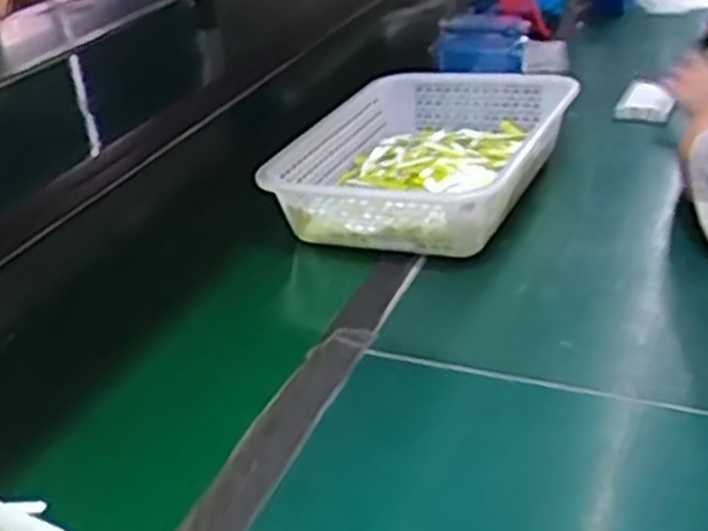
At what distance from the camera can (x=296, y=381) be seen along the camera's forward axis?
2.331ft

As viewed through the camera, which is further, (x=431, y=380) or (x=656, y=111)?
(x=656, y=111)

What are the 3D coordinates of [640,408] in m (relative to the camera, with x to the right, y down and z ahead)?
(0.213, 0.106, 0.669)

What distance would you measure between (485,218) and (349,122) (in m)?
0.326

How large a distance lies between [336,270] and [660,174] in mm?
426

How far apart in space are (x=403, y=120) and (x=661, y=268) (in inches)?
16.74

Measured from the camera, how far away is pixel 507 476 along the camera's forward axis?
2.029 feet

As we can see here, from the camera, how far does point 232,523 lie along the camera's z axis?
0.591m

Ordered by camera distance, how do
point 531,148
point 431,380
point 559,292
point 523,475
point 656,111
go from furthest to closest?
point 656,111, point 531,148, point 559,292, point 431,380, point 523,475

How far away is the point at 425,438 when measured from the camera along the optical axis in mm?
673

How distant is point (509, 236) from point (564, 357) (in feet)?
0.716

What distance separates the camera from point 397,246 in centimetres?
90.9

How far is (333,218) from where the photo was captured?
3.012 feet

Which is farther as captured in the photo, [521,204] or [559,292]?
[521,204]

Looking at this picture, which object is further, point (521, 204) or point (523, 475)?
point (521, 204)

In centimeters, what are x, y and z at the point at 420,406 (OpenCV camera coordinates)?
(5.2, 11.0, 69.8)

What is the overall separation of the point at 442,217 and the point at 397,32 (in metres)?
1.412

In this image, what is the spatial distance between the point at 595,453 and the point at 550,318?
0.189 m

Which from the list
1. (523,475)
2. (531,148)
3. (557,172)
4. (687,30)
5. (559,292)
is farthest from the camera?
(687,30)

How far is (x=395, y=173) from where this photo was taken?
3.304 ft

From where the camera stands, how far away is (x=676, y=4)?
5.964 feet

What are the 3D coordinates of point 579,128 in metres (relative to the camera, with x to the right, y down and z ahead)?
(0.311, -0.189, 1.239)

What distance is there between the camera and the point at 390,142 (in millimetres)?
1154
